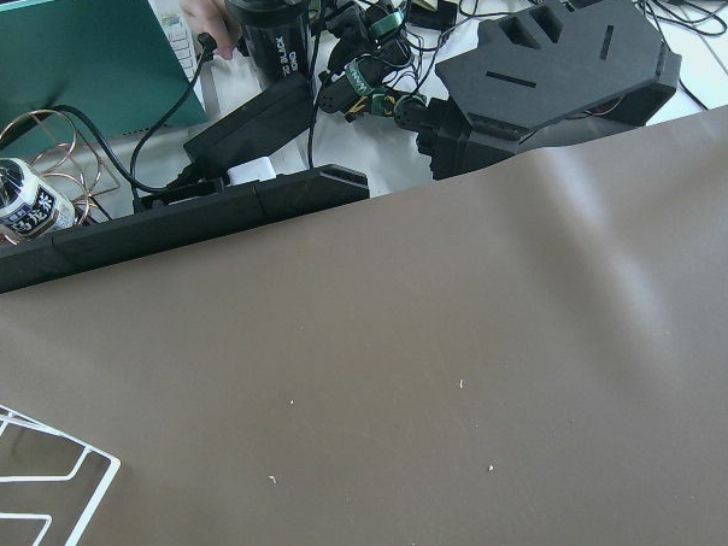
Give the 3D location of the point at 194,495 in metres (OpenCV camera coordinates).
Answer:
(-0.137, 0.181, 0.455)

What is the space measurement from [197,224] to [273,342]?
135mm

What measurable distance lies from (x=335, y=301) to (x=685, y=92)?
1.853 ft

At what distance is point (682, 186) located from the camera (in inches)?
21.86

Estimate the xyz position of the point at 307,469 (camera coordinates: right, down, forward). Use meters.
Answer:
(-0.046, 0.161, 0.459)

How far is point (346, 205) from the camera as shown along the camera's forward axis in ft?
1.84

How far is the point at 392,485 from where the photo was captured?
0.45 metres

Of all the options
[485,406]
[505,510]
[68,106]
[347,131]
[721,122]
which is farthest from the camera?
[347,131]

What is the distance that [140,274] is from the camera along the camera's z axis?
538 millimetres

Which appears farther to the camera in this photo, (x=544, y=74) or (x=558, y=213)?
(x=544, y=74)

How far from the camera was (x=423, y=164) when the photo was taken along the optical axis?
69.8 cm

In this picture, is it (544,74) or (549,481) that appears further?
(544,74)

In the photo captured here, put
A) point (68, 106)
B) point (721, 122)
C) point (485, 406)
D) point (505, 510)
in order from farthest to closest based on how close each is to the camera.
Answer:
point (68, 106), point (721, 122), point (485, 406), point (505, 510)

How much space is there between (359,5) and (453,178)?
29.9 centimetres

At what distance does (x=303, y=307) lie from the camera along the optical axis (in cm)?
51.8

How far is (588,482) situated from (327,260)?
0.29 meters

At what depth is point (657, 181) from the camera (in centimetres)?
55.9

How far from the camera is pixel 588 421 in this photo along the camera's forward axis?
46.7 cm

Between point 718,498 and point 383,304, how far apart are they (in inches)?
12.36

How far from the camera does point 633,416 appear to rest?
0.47 m

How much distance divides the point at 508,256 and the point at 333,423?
224 mm

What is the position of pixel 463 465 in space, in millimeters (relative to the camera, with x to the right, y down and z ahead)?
(81, 158, 456)
